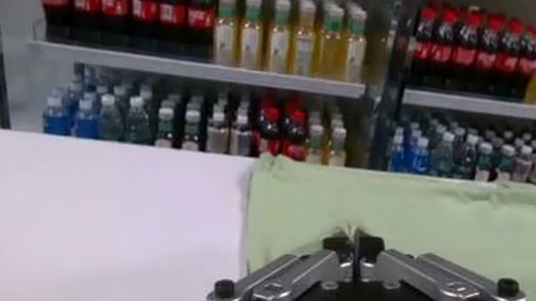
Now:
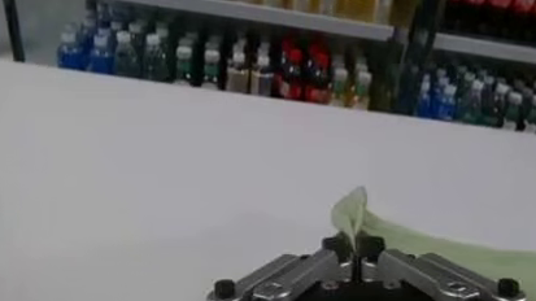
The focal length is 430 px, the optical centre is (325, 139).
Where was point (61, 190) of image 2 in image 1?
[32, 242]
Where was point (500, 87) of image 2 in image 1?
[471, 138]
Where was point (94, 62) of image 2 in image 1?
[78, 125]
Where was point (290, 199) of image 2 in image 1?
[243, 245]
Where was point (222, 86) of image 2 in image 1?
[203, 144]
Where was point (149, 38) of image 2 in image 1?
[133, 100]
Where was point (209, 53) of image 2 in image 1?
[190, 114]
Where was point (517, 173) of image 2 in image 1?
[461, 217]
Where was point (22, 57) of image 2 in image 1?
[8, 124]
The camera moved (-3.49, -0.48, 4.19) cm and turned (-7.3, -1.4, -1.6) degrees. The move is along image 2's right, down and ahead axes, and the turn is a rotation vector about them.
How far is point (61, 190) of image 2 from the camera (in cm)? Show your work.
In image 1: (32, 242)
Lens distortion: small
With the camera's turn undone = (32, 242) rotated by (7.3, 1.4, 1.6) degrees = (51, 177)
Disparity in y = 177 - 190 = -13 px
Pixels from centre = 177 - 139 = 38 px
Depth = (focal length * move down - pixels from centre * move ahead) / disparity = (430 * (-0.48) - 38 * 4.19) / (-13) = (-206.4 - 159.22) / (-13) = -365.62 / (-13) = 28.1 cm
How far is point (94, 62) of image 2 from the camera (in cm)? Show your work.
In image 1: (78, 125)
Lens distortion: small
With the camera's turn undone = (78, 125) rotated by (7.3, 1.4, 1.6) degrees = (90, 63)
Disparity in x = 90 - 94 = -4 px, too small to triangulate
Depth ~ 110.1 cm
